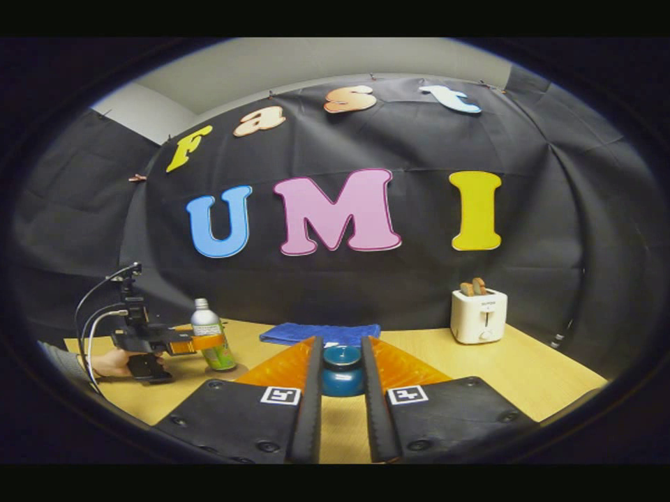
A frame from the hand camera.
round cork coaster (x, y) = not visible
cream-white toaster position in the image = (x=479, y=316)
the spot at pixel (x=301, y=147) depth value (inches) = 24
